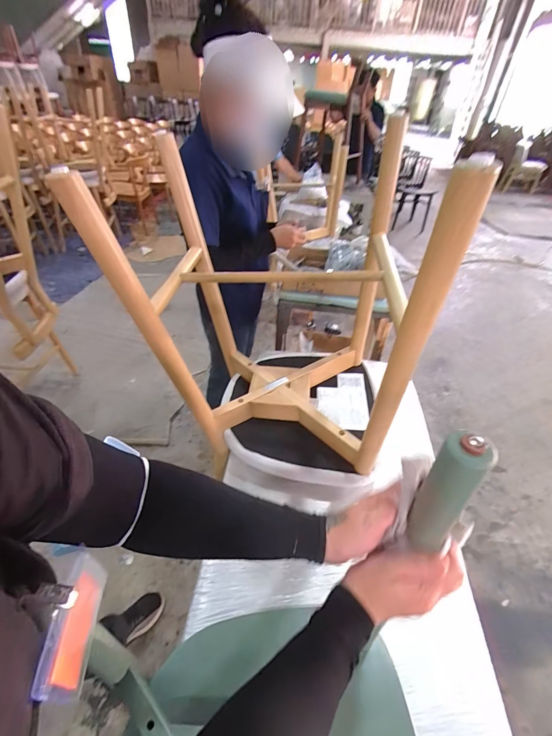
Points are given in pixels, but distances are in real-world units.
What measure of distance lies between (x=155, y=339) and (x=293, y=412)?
1.234 feet

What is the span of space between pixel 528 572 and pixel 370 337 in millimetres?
1116

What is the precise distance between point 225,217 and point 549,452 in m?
1.943

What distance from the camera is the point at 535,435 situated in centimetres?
180.2

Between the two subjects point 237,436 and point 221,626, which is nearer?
point 221,626

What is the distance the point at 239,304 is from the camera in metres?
1.210

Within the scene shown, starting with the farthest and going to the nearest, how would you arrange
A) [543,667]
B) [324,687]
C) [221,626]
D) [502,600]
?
[502,600]
[543,667]
[221,626]
[324,687]

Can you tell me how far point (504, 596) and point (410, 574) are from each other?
1316mm

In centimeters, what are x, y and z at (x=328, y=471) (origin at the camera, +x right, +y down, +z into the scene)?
(11.6, 22.8, 72.8)

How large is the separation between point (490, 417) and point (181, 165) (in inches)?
79.41

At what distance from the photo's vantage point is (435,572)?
326mm

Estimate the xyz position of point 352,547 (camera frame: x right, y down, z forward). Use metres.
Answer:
(0.081, 0.191, 0.353)

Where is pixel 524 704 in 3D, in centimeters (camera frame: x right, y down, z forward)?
(76.0, 102.9, 101.5)

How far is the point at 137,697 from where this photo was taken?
1.478 ft

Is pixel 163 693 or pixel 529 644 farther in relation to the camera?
pixel 529 644

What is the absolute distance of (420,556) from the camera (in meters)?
0.332

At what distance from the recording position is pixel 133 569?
4.075 ft

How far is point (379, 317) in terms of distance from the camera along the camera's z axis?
112.5 cm

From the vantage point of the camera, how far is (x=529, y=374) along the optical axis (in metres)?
2.154

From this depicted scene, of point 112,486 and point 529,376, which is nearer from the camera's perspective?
point 112,486

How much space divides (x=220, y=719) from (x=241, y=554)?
12.7 centimetres

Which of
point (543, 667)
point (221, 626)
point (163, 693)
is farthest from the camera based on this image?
point (543, 667)

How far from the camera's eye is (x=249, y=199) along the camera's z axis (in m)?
1.001
